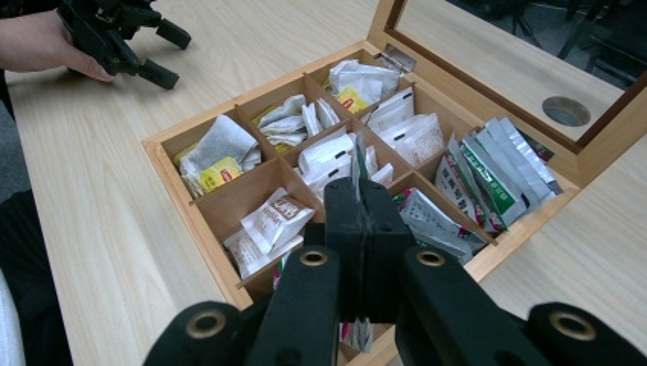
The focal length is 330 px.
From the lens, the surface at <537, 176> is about 21 cm away.
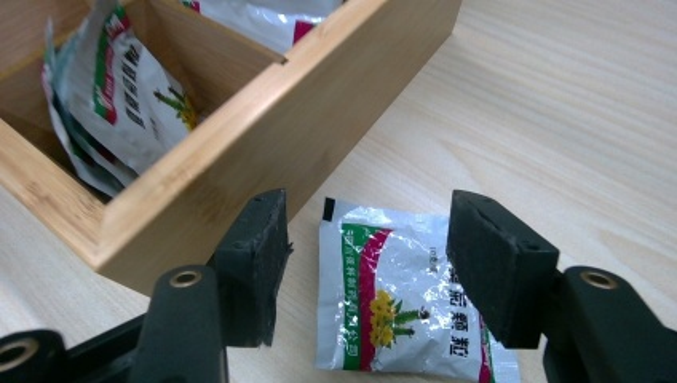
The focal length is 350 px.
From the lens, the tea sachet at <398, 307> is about 14 cm away.
